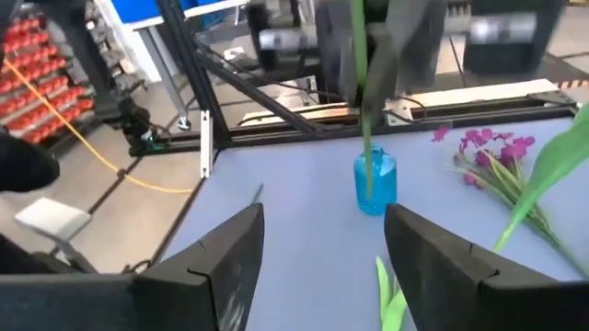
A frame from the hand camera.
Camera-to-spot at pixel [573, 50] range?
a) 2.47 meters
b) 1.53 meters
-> a) 2.47 meters
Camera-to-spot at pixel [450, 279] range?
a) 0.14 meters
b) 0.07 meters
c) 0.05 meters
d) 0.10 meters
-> b) 0.07 meters
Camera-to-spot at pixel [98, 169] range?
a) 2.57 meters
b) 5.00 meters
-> a) 2.57 meters
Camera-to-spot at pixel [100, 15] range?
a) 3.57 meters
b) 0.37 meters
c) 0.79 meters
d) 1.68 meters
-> a) 3.57 meters
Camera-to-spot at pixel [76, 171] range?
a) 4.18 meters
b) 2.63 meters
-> b) 2.63 meters
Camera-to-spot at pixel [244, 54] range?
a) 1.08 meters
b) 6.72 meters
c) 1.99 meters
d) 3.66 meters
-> a) 1.08 meters
